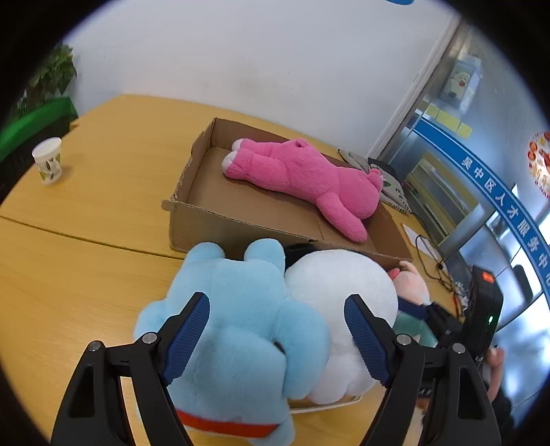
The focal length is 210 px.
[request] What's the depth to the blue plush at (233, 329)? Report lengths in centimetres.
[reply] Estimated at 13.5cm.
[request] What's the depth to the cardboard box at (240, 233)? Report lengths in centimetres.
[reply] Estimated at 23.2cm.
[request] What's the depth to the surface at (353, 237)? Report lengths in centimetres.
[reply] Estimated at 40.5cm.
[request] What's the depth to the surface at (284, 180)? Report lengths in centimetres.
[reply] Estimated at 39.2cm.
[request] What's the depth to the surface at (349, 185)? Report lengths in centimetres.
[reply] Estimated at 41.1cm.
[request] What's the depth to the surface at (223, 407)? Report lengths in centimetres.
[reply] Estimated at 10.1cm.
